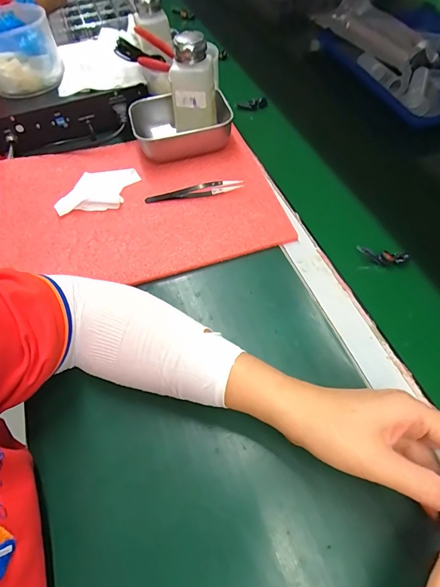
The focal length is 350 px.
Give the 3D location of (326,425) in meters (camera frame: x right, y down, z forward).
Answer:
(0.071, 0.087, 0.232)

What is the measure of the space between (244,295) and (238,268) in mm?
36

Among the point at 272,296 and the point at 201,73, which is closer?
the point at 272,296

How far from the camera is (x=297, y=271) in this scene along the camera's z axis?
0.389 meters

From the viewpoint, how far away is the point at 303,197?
2.487 ft

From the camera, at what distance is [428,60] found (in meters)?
0.577

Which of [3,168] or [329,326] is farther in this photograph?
[3,168]

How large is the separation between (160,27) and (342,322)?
0.539m

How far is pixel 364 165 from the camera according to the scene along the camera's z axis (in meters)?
0.720

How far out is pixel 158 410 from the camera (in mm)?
304

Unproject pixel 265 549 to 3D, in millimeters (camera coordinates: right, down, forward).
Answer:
(33, 187, 255)

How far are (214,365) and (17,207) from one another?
0.356 meters

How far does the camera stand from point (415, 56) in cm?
57.5

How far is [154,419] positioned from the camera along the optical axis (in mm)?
302

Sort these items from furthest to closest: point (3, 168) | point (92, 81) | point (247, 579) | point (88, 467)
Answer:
point (92, 81)
point (3, 168)
point (88, 467)
point (247, 579)

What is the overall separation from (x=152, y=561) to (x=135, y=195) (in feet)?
1.267

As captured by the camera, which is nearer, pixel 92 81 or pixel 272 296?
pixel 272 296

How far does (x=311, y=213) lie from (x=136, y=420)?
0.623 metres

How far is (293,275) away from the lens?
0.384 meters

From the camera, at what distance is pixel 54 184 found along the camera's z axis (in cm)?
46.6

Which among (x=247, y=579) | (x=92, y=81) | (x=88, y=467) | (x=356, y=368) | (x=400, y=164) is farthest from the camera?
(x=400, y=164)

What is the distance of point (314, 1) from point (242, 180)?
0.599m

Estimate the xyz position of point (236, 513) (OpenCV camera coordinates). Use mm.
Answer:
(12, 169, 268)
